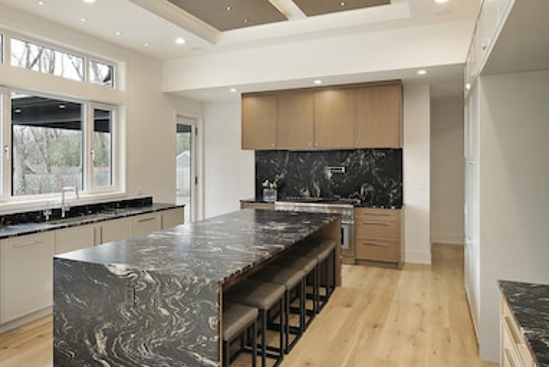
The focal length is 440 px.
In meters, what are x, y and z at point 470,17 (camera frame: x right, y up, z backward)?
(1.97, 1.72, -4.87)

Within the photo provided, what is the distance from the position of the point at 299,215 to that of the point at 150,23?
2590mm

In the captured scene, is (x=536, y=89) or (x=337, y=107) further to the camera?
(x=337, y=107)

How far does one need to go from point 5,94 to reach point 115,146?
1.73 meters

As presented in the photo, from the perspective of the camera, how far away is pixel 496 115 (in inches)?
131

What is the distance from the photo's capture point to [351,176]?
680 centimetres

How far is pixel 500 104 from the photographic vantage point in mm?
3310

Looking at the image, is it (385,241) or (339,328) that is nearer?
(339,328)

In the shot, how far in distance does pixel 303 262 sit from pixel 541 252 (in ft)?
5.39

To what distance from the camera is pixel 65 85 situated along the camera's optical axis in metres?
4.61

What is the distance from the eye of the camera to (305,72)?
561cm

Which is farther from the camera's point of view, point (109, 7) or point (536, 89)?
point (109, 7)

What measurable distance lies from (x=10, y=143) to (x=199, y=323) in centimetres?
310

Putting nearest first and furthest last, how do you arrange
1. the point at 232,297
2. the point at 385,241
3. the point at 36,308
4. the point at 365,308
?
1. the point at 232,297
2. the point at 36,308
3. the point at 365,308
4. the point at 385,241

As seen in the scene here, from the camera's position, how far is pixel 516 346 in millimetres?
2030

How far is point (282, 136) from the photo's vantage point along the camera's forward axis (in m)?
6.63

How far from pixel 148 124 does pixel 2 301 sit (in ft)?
10.8

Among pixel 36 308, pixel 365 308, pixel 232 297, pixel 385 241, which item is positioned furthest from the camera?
pixel 385 241

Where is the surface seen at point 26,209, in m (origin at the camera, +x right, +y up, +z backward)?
(-2.51, -0.27, -4.14)

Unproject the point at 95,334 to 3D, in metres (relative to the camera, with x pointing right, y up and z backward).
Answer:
(-1.05, -0.88, -2.47)

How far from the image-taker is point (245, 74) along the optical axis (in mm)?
5892

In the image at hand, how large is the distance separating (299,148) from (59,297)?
14.9ft

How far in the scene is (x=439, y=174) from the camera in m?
8.18
